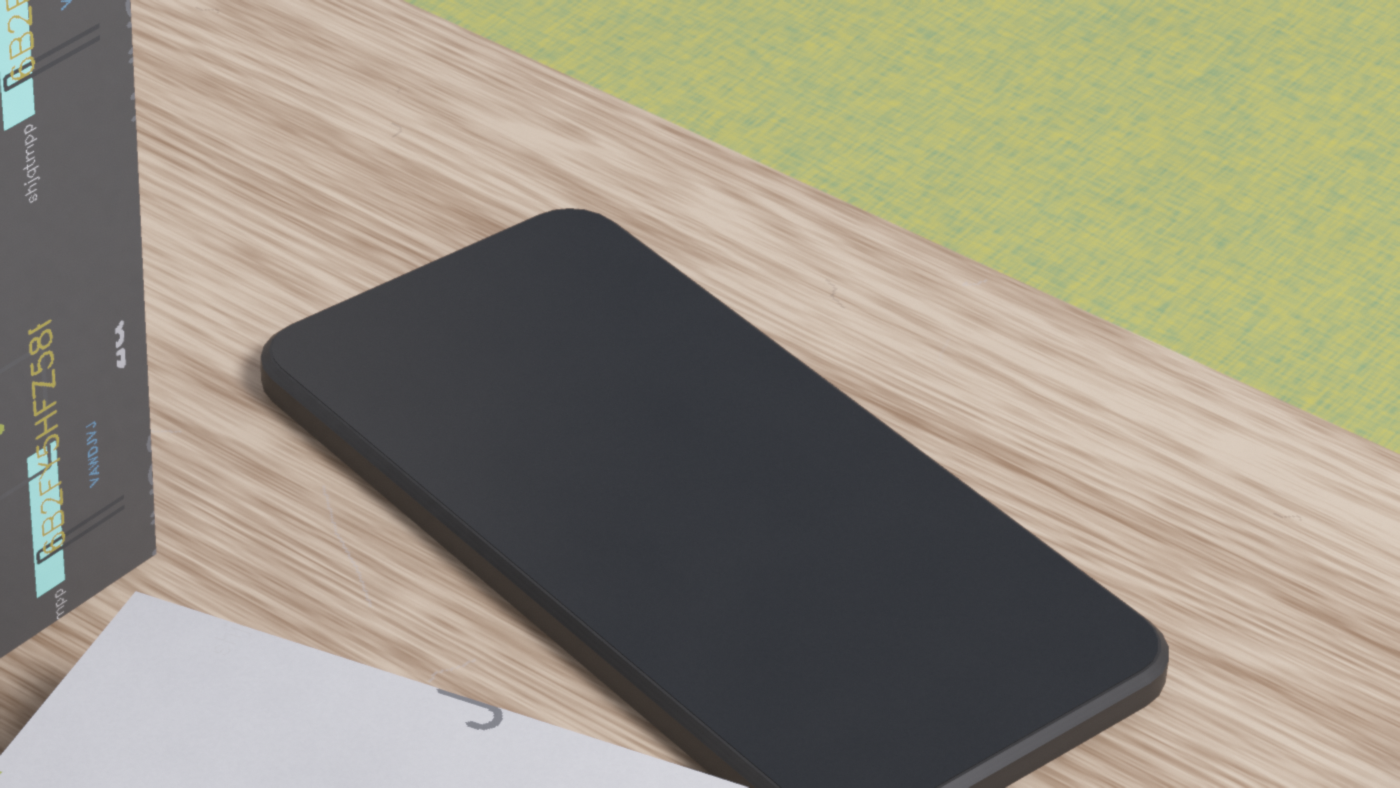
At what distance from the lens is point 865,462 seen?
2.370 ft

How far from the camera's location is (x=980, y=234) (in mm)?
2404

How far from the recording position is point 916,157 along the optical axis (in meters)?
2.461

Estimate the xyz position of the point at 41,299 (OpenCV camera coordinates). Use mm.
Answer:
(-101, -15, 654)

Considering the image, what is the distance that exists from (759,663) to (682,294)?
99 millimetres

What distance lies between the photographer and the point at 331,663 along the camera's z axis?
2.127 ft

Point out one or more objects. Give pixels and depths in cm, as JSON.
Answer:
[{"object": "phone", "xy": [711, 519], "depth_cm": 70.9}]

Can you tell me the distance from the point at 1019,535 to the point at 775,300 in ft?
0.277

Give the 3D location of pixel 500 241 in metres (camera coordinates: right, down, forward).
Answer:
(-0.036, -0.028, 0.768)

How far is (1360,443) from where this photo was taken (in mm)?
746

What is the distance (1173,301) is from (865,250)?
5.230 ft

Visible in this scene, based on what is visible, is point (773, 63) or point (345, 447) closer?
point (345, 447)

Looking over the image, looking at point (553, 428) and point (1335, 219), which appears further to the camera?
point (1335, 219)

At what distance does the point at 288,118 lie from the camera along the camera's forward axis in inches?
31.91

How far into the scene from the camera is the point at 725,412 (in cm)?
73.2

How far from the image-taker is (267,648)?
650 mm

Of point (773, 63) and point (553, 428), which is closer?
point (553, 428)

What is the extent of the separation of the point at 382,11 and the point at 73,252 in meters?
0.197
